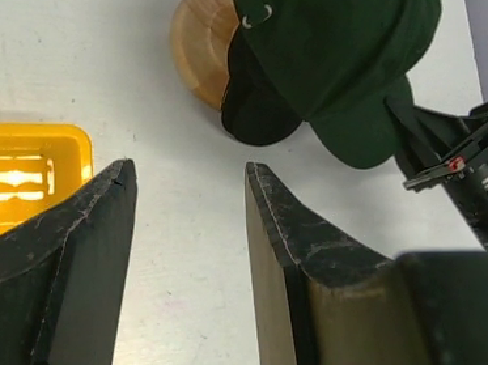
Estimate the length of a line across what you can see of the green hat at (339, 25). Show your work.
Actual size ≈ 15.9 cm
Endpoints: (240, 23), (435, 28)
Apparent size = √((435 - 240)² + (28 - 23)²) = 195 px
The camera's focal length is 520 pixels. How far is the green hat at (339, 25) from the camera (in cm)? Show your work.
Depth = focal length × actual size / apparent size = 520 × 15.9 / 195 = 42.4 cm
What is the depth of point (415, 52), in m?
0.416
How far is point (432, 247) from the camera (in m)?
0.691
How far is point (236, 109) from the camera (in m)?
0.504
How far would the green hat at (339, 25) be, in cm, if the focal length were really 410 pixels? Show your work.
Depth = focal length × actual size / apparent size = 410 × 15.9 / 195 = 33.4 cm
